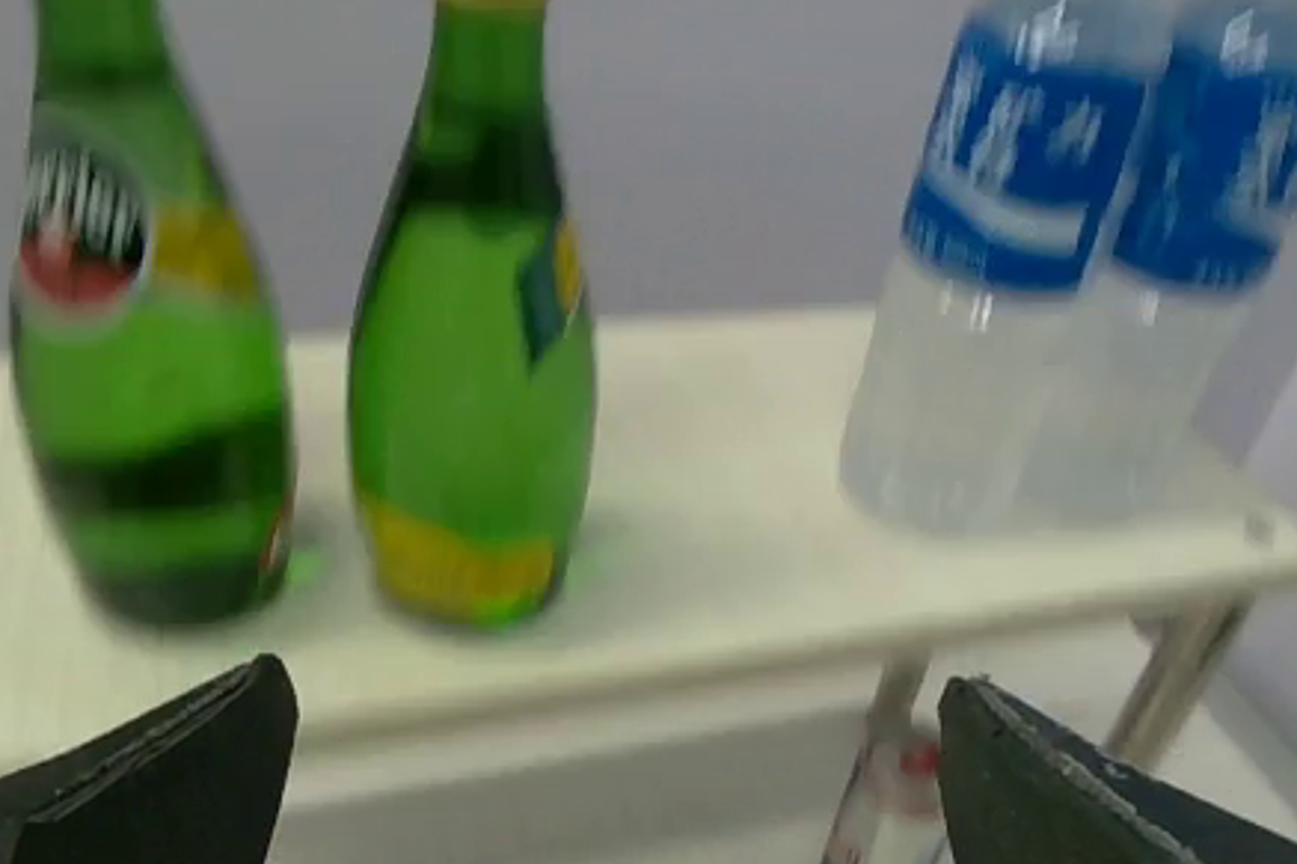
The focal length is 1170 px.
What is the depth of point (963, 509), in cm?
40.5
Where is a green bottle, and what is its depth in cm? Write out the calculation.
Pixel: (473, 345)
Endpoints: (372, 259), (577, 259)
Apparent size = 577 − 372 = 205 px
True size ≈ 5.1 cm
Depth = focal length × true size ÷ apparent size = 1170 × 5.1 ÷ 205 = 29.1 cm
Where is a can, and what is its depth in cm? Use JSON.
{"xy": [888, 826], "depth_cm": 52.3}
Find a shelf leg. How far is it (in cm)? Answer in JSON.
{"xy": [1191, 642], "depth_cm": 46.6}
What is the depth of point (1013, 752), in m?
0.120
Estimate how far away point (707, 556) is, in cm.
38.4
